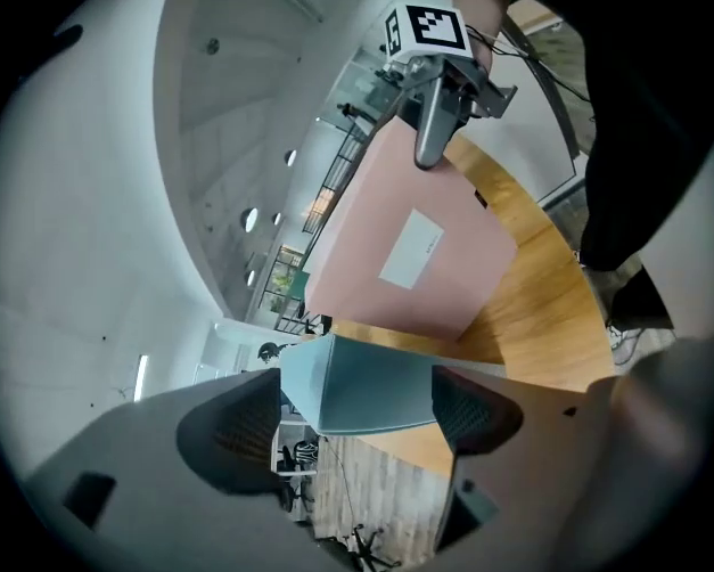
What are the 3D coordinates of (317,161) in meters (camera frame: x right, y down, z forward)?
(-1.344, -4.242, 4.988)

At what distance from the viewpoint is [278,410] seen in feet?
0.235

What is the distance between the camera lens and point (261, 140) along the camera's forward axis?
12.217ft

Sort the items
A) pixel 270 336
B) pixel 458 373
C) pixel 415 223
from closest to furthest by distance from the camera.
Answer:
1. pixel 458 373
2. pixel 415 223
3. pixel 270 336

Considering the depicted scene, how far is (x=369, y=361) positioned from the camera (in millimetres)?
132

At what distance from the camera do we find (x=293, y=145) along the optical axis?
14.440 feet

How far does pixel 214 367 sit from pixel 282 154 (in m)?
6.331

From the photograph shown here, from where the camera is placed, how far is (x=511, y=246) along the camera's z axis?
0.252 m

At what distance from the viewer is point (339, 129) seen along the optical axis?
13.986ft

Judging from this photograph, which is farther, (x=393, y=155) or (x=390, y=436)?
(x=390, y=436)

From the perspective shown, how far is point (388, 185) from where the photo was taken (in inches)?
6.78

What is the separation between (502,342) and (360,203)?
33.1 centimetres

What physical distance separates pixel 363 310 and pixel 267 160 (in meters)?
6.847

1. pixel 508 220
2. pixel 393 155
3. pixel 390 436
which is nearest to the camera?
pixel 393 155

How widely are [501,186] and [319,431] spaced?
21.76 inches

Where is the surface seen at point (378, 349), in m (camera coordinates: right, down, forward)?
(0.018, 0.054, 0.141)

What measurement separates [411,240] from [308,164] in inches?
259.48

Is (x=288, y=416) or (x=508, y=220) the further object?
(x=288, y=416)

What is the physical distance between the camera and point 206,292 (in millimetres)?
2184

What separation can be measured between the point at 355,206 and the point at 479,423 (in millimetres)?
197

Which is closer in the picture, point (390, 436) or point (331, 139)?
point (390, 436)

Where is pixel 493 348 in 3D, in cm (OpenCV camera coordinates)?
(25.3, 11.5, 26.0)

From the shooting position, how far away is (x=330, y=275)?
8.18 inches
